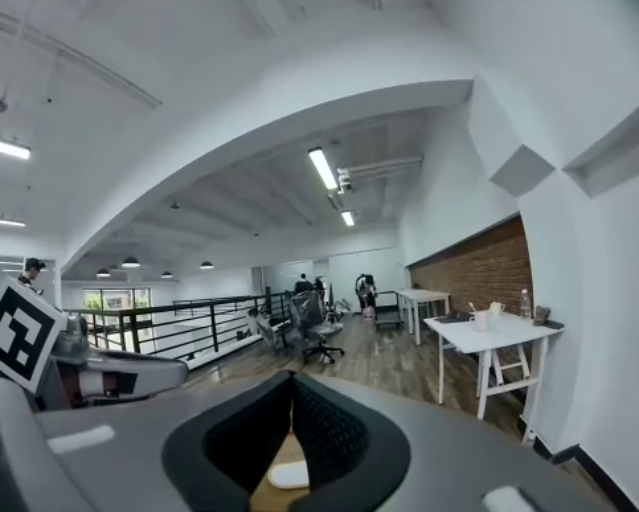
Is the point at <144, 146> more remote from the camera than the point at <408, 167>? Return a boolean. false
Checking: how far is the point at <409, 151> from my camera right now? Roughly 3.07 metres from the viewpoint.
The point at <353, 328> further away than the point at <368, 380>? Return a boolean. true
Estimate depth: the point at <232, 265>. That's 5.34 metres.
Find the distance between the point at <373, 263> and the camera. Estimated at 5.29 metres.
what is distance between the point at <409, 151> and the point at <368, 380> Looks like 3.41 metres.
